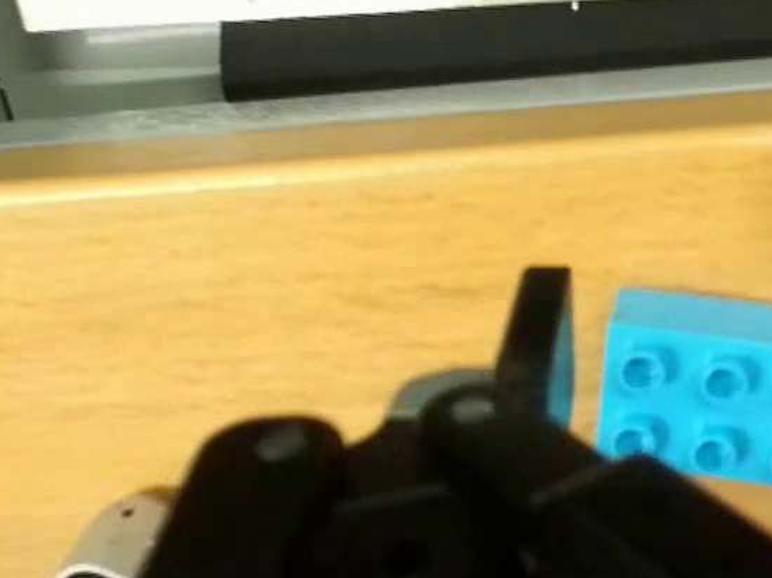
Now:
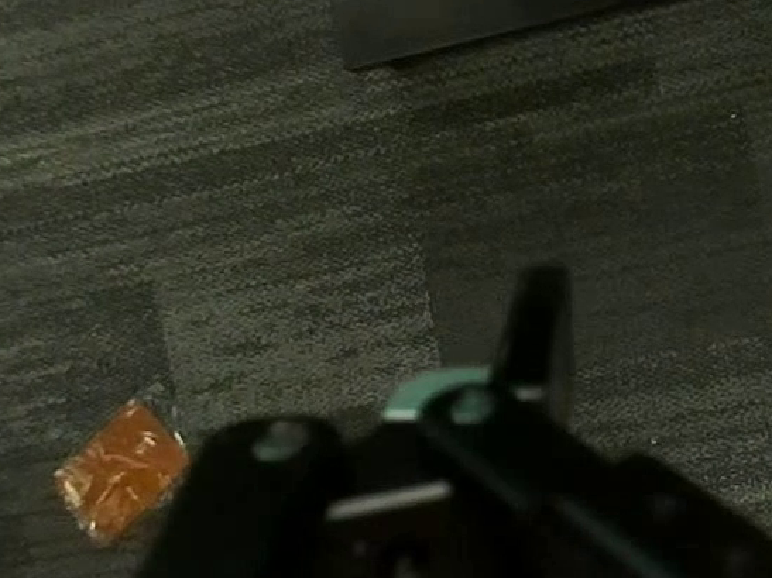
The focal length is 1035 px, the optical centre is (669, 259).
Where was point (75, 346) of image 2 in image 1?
out of view
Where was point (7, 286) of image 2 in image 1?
out of view
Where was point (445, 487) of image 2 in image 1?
on the gripper
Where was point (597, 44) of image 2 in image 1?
out of view
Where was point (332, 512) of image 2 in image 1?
on the gripper
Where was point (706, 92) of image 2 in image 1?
out of view
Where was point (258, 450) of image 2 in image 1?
on the gripper
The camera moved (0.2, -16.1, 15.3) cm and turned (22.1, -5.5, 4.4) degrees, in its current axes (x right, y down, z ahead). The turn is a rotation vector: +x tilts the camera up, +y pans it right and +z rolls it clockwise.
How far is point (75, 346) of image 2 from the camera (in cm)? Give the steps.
Same point in image 1: out of view, so can't triangulate
Estimated depth ≈ 118.2 cm
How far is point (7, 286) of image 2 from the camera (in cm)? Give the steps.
Same point in image 1: out of view, so can't triangulate
Estimated depth ≈ 119.5 cm
